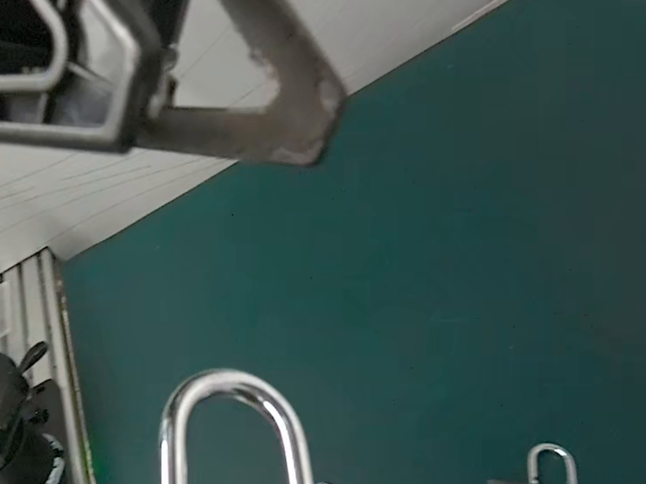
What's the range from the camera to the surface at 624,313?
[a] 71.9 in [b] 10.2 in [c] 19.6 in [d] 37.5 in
[c]
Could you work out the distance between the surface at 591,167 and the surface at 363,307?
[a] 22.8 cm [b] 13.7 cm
[a]
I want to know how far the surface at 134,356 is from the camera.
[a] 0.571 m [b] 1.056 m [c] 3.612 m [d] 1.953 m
[a]
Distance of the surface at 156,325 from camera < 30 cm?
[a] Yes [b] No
[b]
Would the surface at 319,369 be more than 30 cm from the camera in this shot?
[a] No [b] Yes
[b]
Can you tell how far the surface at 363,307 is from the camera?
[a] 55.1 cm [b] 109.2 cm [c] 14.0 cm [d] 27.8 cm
[a]
